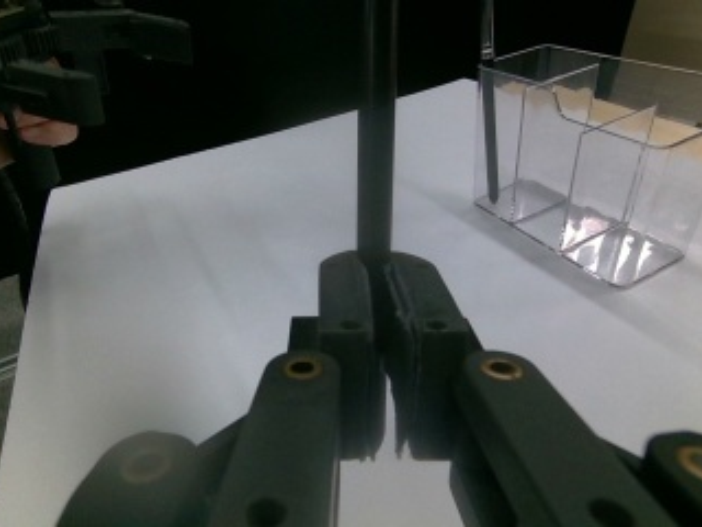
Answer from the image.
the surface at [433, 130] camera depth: 480 millimeters.
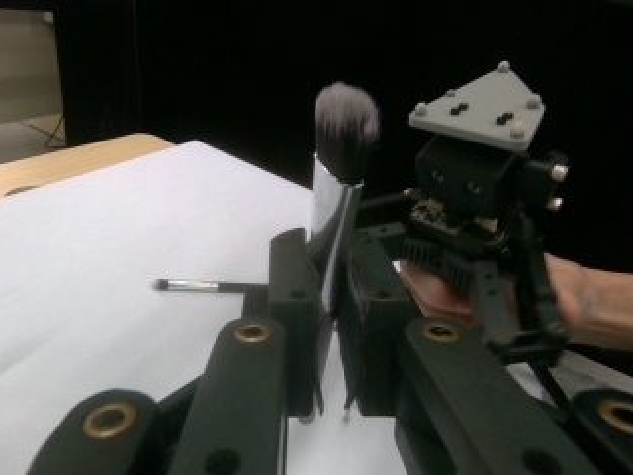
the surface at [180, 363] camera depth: 285 millimeters.
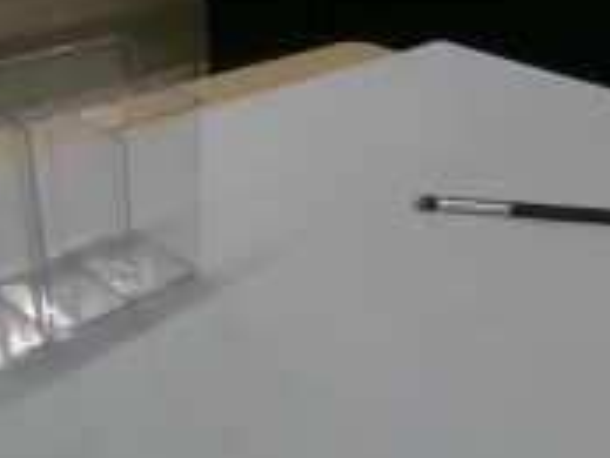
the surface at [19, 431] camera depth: 264 millimeters.
